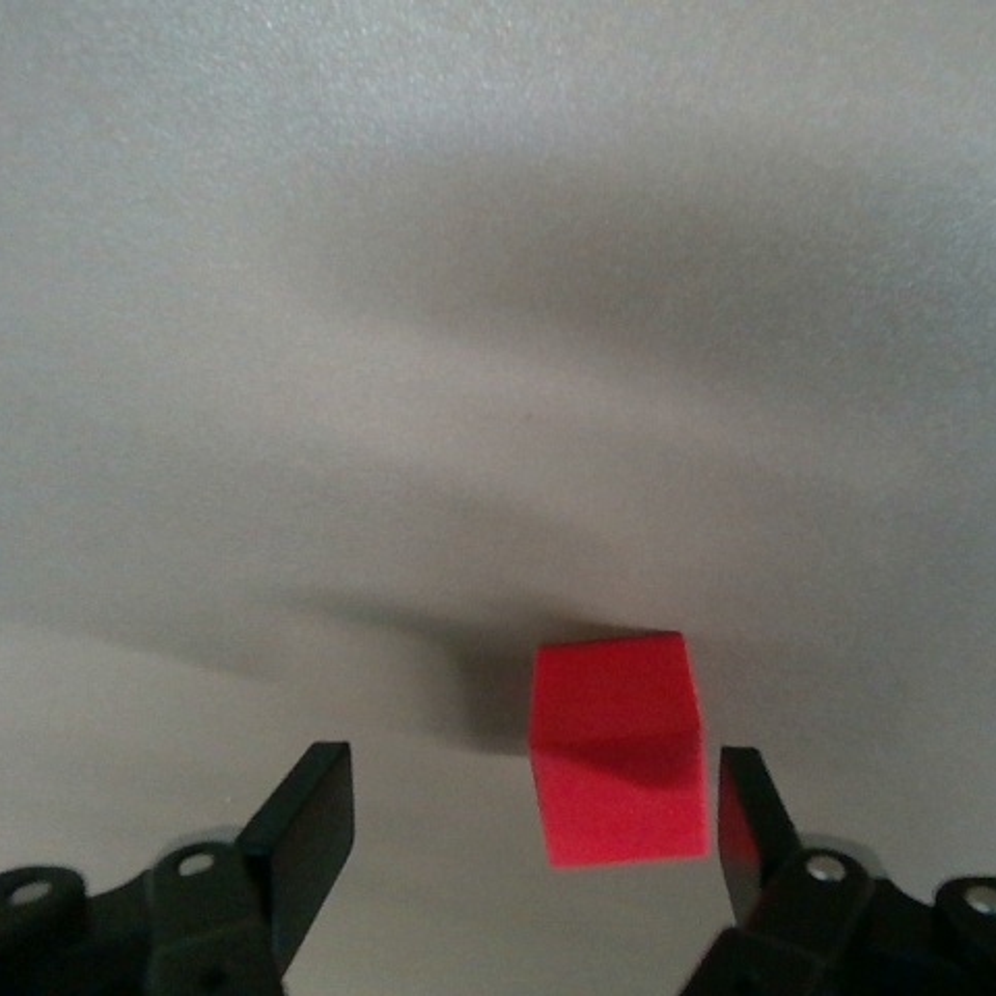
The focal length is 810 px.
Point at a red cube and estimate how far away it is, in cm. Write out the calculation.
Pixel: (621, 750)
Edge pixels: (606, 637), (627, 862)
Span in pixels = sqrt((627 - 606)^2 + (862 - 637)^2) = 226 px
Real span: about 4.5 cm
Distance = focal length * real span / span in pixels = 810 * 4.5 / 226 = 16.1 cm
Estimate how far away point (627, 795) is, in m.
0.155
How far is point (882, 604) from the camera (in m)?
0.169
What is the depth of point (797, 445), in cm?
15.5
